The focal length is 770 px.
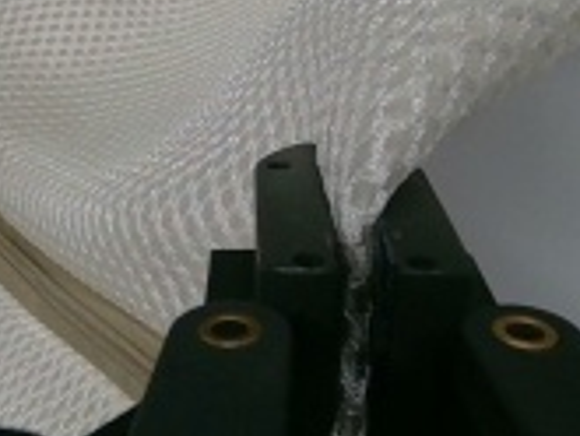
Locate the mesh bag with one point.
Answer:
(226, 47)

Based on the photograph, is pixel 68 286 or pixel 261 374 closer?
pixel 261 374

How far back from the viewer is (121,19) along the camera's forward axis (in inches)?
9.14

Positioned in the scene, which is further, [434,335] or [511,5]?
[511,5]

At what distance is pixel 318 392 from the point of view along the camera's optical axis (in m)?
0.085

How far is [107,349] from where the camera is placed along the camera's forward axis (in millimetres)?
182

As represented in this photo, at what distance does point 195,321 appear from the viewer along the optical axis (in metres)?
0.075

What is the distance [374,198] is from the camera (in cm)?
9.8

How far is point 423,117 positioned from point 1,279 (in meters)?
0.144

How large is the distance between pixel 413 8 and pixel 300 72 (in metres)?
0.031

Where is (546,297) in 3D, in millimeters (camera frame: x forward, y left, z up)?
(185, -61, -19)

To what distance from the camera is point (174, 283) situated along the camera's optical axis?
0.158 meters

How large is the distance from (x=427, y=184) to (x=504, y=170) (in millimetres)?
106

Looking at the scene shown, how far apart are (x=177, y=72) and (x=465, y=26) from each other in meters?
0.128

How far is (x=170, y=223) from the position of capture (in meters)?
0.160

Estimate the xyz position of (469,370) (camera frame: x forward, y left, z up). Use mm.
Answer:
(72, -17, -14)

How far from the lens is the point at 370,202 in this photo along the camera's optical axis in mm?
98

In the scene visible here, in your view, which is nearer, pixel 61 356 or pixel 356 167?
pixel 356 167
